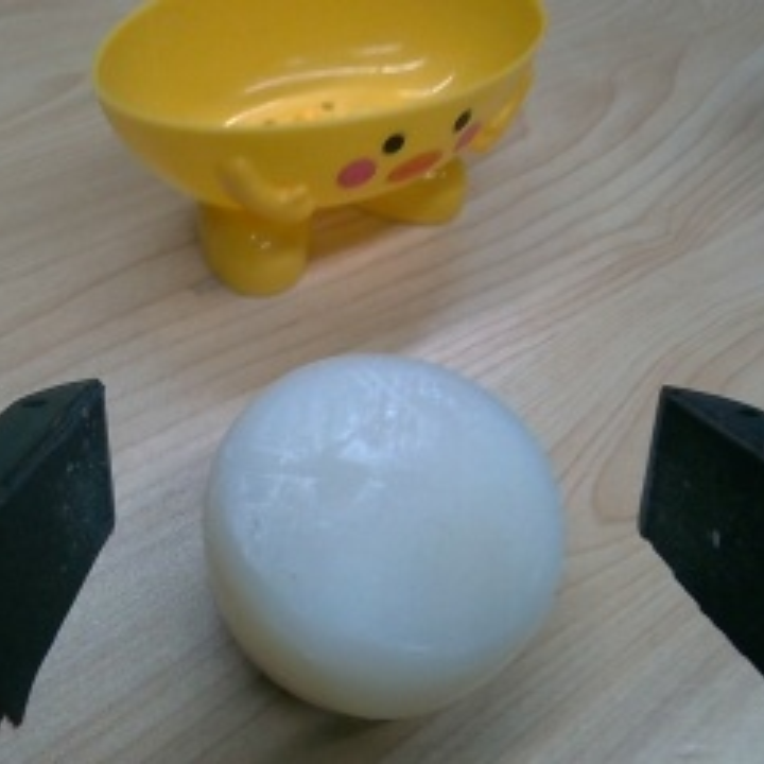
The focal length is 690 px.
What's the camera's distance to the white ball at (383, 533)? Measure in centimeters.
11.3
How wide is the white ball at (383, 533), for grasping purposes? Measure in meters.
0.061
